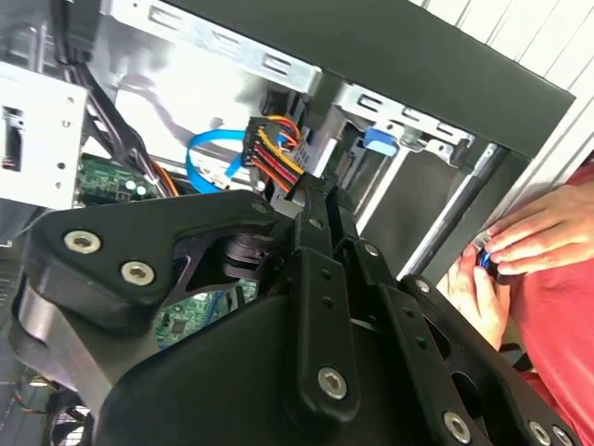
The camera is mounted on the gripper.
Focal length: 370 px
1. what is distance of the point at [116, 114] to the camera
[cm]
The point at [116, 114] sits about 19.3 cm away.
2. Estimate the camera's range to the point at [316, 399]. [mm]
61 mm.
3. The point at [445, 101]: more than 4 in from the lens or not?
Yep.
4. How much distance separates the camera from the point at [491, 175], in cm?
Somewhere near 20.3 cm.
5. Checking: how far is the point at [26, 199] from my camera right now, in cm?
The depth is 16.7 cm.
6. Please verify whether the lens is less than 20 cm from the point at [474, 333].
Yep.
